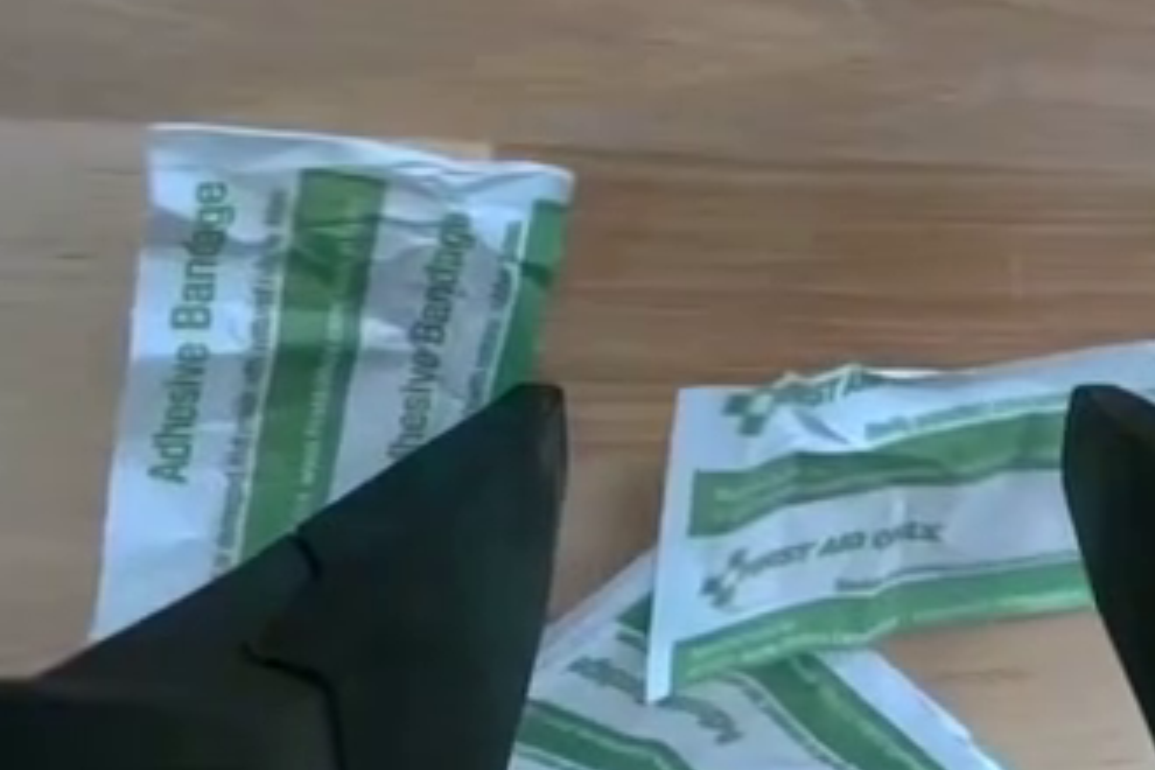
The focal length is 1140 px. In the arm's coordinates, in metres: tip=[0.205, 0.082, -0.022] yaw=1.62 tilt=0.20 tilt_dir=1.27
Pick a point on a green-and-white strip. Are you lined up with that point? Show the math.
Green-and-white strip: at (344, 253)
Spot straight below the gripper: (831, 426)
Offset right in the image: about -0.041 m
Offset up in the image: about 0.025 m
Image right, in the arm's axes = (cos(yaw), sin(yaw)) = (cos(1.62), sin(1.62)) = (-0.049, 0.999)
Image up, in the arm's axes = (-sin(yaw), cos(yaw)) = (-0.999, -0.049)
Move = offset right * image right + offset up * image up = -0.041 * (-0.049, 0.999) + 0.025 * (-0.999, -0.049) = (-0.023, -0.042) m
Goal = tip + move = (0.205, 0.082) + (-0.023, -0.042) = (0.182, 0.040) m
Distance to move = sqrt((-0.023)^2 + (-0.042)^2) = 0.048 m
Lined up (within 0.02 m)? 0.048 >= 0.02, so no
